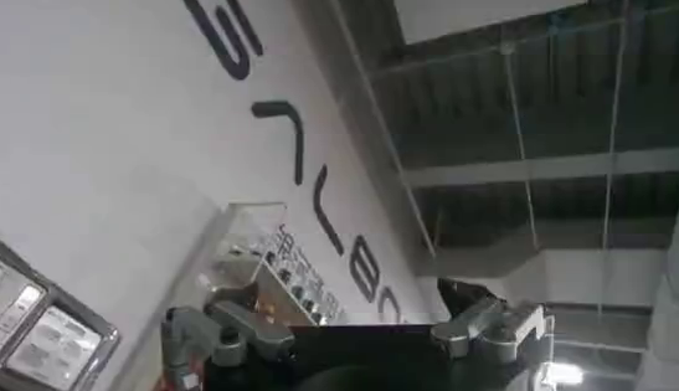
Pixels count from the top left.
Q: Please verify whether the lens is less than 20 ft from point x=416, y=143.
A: Yep.
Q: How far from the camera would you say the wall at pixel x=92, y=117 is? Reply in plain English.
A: Approximately 5.2 ft.
